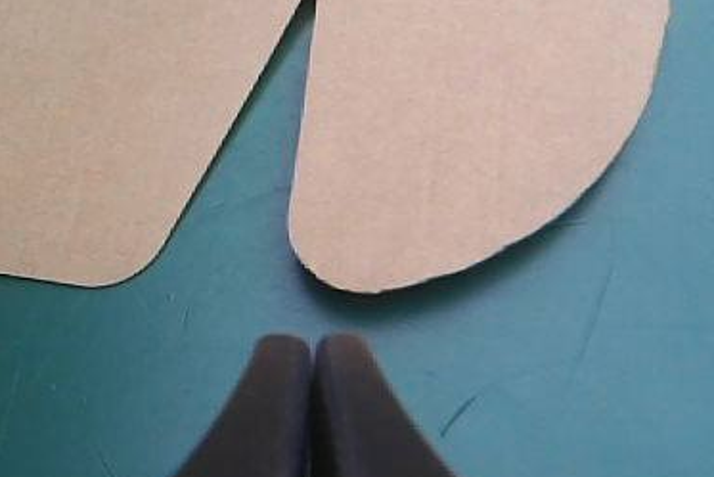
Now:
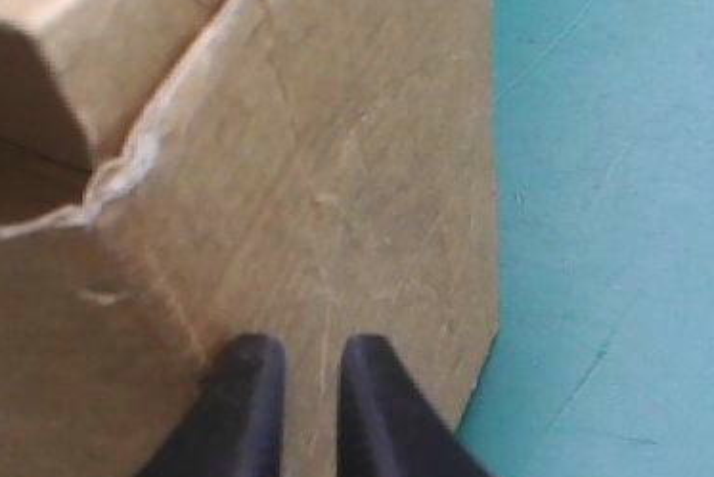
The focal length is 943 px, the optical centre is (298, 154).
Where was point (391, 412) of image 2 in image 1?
on the gripper
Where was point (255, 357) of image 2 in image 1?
on the gripper
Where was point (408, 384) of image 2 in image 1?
on the gripper
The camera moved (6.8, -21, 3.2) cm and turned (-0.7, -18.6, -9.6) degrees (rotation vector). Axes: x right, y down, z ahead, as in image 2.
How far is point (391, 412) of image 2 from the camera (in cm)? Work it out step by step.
Same point in image 1: it moves with the camera, so can't triangulate
Depth by eye ≈ 9.7 cm
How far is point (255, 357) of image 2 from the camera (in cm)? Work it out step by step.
Same point in image 1: it moves with the camera, so can't triangulate
Depth by eye ≈ 10.9 cm
